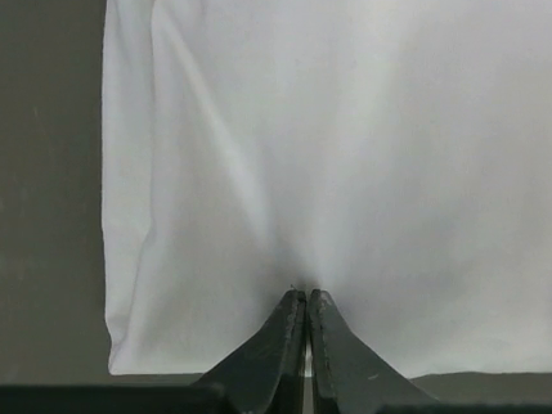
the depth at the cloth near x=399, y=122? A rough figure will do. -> 140 millimeters
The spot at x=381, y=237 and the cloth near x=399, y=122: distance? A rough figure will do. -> 33 millimeters
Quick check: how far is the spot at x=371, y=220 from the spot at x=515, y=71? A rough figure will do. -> 58 millimeters
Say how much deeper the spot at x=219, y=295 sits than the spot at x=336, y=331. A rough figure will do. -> 38 millimeters
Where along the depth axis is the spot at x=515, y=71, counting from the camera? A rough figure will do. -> 141 millimeters
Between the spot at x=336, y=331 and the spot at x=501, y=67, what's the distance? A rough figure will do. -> 89 millimeters
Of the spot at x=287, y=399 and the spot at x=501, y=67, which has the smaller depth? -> the spot at x=287, y=399
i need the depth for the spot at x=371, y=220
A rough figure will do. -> 145 millimeters
